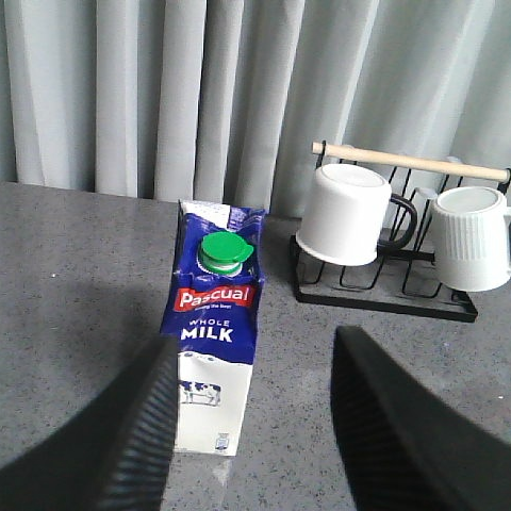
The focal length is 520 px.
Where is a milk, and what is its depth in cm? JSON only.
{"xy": [215, 341], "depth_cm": 37.7}
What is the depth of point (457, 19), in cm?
66.0
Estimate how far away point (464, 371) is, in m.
0.58
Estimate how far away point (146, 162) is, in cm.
76.5
